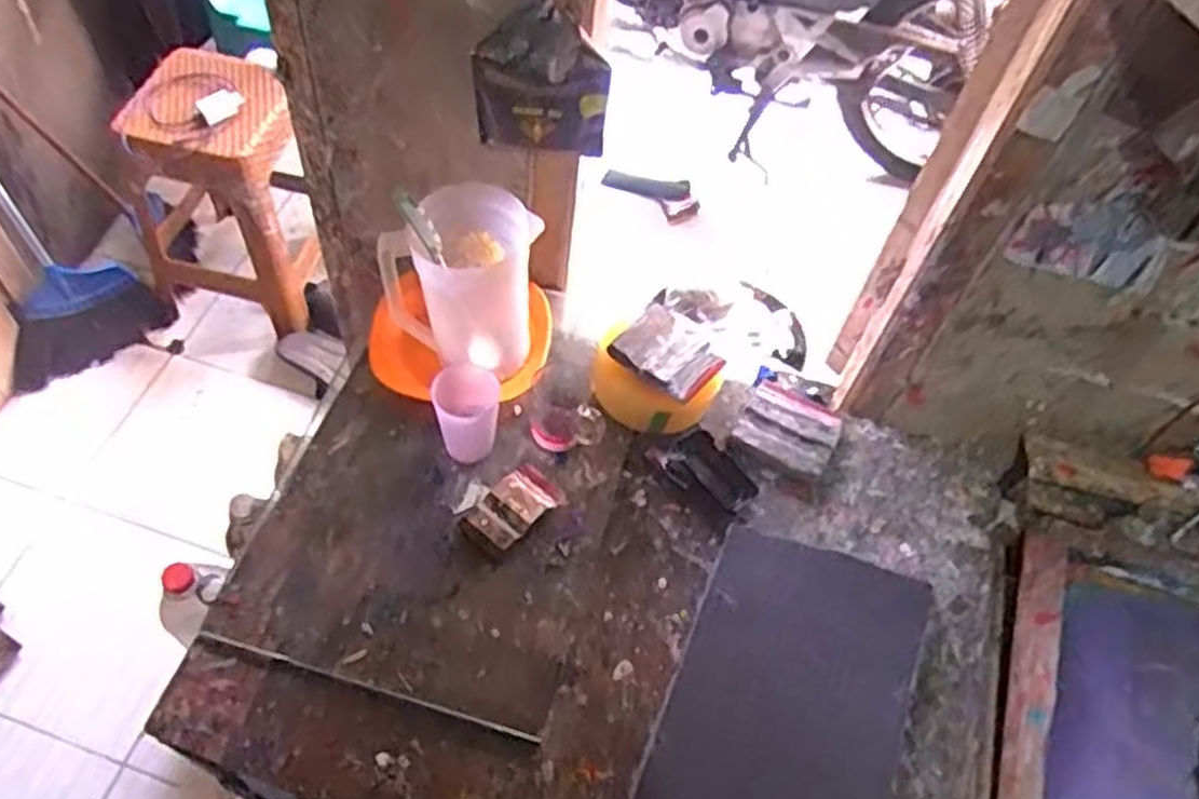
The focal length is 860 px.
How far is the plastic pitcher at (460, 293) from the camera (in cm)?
101.4
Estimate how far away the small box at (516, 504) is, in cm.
97.9
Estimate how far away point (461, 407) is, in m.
0.97
